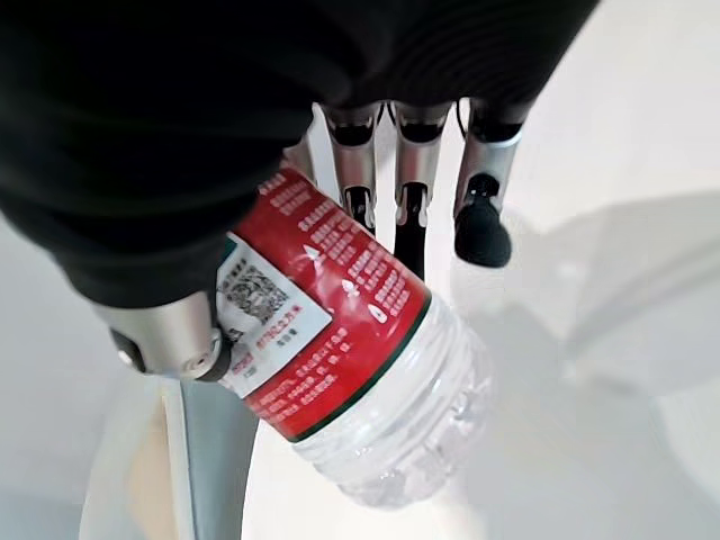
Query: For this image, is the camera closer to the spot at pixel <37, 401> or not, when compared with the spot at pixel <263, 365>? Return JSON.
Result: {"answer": false}
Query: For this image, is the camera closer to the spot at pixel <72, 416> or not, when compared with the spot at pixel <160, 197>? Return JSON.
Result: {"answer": false}
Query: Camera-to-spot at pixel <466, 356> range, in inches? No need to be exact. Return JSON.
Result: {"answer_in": 5}
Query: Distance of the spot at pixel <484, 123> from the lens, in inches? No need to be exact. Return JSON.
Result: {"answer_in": 4}
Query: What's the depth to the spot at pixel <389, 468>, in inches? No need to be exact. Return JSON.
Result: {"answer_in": 4}
